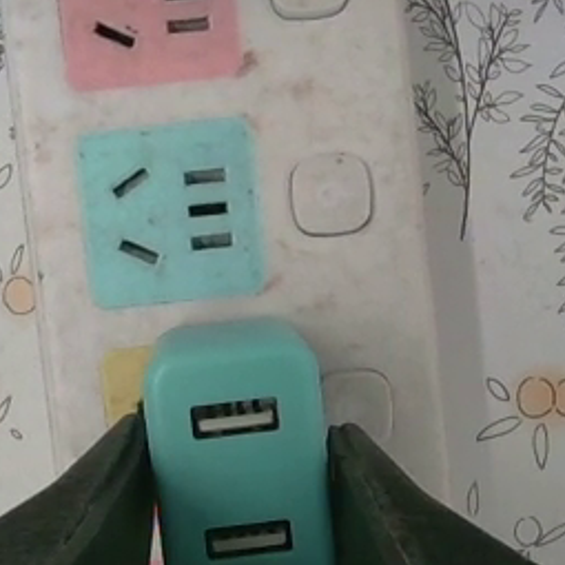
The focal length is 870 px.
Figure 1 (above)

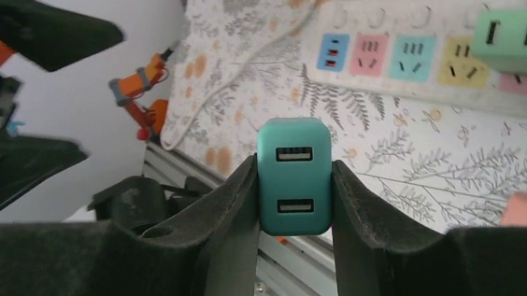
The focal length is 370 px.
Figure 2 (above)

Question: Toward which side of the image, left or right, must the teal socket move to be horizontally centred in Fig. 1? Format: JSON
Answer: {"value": "right"}

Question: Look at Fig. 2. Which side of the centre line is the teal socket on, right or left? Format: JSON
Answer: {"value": "right"}

